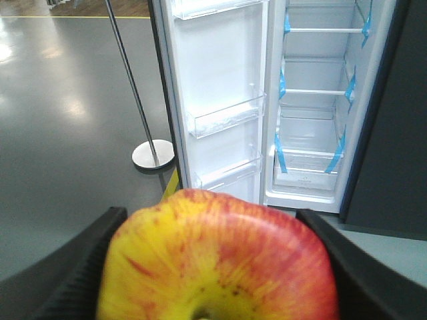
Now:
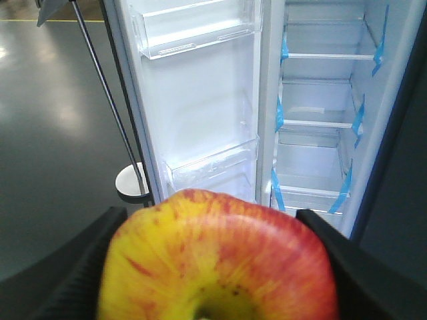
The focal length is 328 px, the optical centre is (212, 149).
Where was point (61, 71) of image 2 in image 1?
[72, 63]
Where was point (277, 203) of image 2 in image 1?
[280, 165]
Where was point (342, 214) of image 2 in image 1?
[337, 173]
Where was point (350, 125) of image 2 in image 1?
[344, 92]
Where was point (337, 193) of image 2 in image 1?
[333, 154]
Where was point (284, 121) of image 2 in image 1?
[286, 90]
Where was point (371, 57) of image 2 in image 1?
[360, 30]
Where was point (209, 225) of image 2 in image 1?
moved
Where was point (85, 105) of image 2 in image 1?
[98, 92]
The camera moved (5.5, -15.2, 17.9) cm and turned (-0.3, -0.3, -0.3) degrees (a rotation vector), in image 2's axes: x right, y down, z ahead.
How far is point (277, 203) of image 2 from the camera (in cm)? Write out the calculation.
Same point in image 1: (280, 165)
Lens distortion: small
Without the rotation = (280, 165) rotated by (0.3, 0.3, 0.3) degrees = (282, 164)
Shift in y = 164 - 203 = -39 px
Pixels from centre = 164 - 149 = 15 px
Depth = (focal length × move down - pixels from centre × move ahead) / shift = (328 × (-15.2) - 15 × 17.9) / (-39) = (-4985.6 - 268.5) / (-39) = -5254.1 / (-39) = 134.7 cm
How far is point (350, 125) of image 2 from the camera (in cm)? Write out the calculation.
Same point in image 1: (344, 92)
Lens distortion: small
Without the rotation = (344, 92) rotated by (0.3, 0.3, 0.3) degrees = (346, 91)
Shift in y = 91 - 125 = -34 px
Pixels from centre = 91 - 149 = -58 px
Depth = (focal length × move down - pixels from centre × move ahead) / shift = (328 × (-15.2) - (-58) × 17.9) / (-34) = (-4985.6 - (-1038.2)) / (-34) = -3947.4 / (-34) = 116.1 cm
